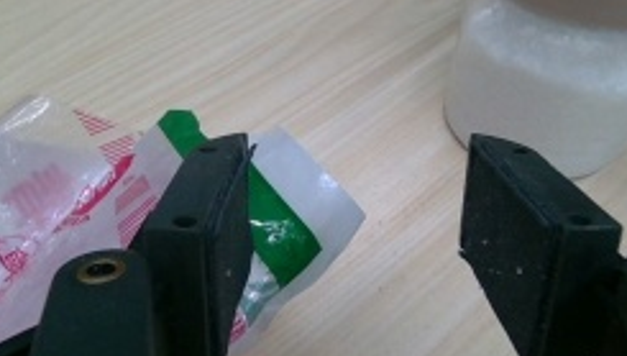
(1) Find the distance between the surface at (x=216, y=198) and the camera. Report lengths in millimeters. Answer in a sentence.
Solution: The camera is separated from the surface at (x=216, y=198) by 84 mm.
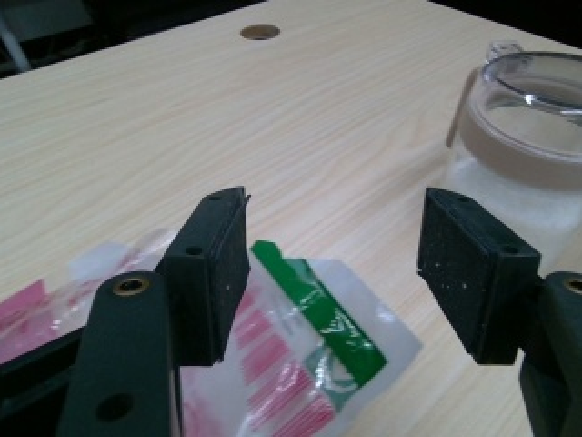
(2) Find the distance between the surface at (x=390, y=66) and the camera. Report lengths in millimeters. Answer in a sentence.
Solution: The camera is separated from the surface at (x=390, y=66) by 424 mm.
